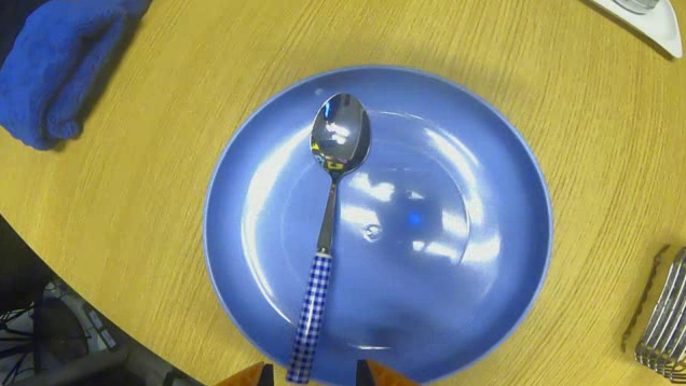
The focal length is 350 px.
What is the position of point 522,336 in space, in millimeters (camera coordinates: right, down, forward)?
(121, 104, 193)

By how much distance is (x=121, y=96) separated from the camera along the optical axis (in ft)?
0.875

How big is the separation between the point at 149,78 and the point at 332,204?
211mm

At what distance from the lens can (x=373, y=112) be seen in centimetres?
21.7

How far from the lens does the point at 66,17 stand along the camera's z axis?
20.8 centimetres

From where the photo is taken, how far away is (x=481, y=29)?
8.73 inches

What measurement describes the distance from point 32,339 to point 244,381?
72.67 inches

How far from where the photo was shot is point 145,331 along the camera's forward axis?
0.233 meters

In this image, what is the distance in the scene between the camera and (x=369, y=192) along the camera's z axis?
21.4 cm

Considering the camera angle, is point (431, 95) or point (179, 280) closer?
point (431, 95)

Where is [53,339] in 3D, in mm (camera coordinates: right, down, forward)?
(-1278, 704, 1036)

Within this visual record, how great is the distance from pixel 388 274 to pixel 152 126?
223 millimetres

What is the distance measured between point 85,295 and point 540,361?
380 mm

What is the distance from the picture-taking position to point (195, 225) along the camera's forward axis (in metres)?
0.236

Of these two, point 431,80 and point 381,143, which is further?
point 381,143

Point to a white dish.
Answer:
(661, 21)

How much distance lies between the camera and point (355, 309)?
0.204 meters

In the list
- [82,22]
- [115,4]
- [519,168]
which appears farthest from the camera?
[115,4]
